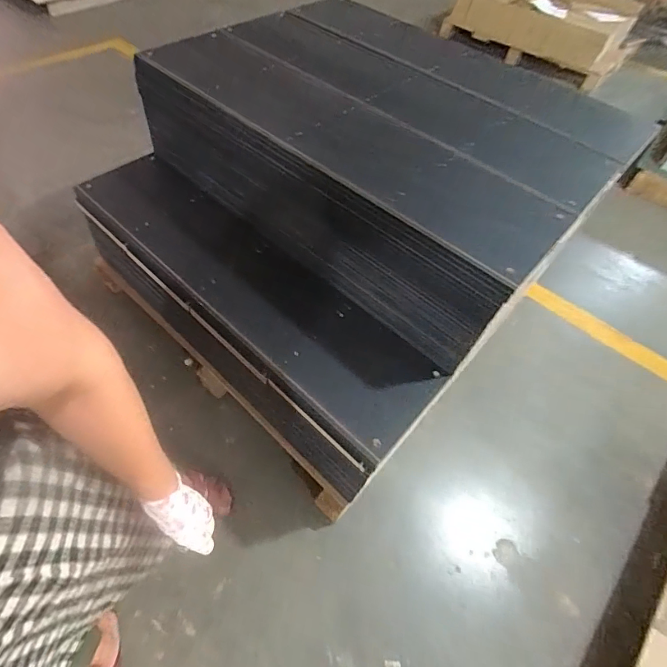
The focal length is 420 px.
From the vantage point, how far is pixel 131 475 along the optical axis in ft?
1.388

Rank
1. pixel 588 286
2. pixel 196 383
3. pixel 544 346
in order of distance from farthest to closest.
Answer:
pixel 588 286 → pixel 544 346 → pixel 196 383

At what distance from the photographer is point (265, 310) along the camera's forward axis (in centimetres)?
100.6

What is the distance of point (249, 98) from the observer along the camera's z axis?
3.525ft

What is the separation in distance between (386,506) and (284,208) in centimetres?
83.8

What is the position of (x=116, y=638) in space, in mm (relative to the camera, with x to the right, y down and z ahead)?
(-459, 637, 908)

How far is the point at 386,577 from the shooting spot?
3.622 feet

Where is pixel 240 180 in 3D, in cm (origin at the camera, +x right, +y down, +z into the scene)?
(-25.1, -41.5, 109.4)

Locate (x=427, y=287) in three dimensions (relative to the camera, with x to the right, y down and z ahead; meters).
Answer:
(0.192, -0.100, 0.888)

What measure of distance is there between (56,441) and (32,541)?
8.1cm

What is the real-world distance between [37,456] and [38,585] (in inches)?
4.19

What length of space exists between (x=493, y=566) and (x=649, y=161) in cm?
184.4

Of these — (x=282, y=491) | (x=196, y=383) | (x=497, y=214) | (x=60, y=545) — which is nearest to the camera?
(x=60, y=545)

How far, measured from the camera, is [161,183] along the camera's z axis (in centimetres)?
121.6

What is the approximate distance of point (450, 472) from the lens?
1288 mm

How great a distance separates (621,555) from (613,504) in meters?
0.131

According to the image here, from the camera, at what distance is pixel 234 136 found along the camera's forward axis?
991 mm

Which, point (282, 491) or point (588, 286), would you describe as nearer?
point (282, 491)

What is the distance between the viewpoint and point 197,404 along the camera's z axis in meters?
1.306

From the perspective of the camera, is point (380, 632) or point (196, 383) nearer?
point (380, 632)

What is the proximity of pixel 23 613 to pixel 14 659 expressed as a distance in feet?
0.230

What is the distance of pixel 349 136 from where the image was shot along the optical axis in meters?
1.042

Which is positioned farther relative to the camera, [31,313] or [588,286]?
[588,286]
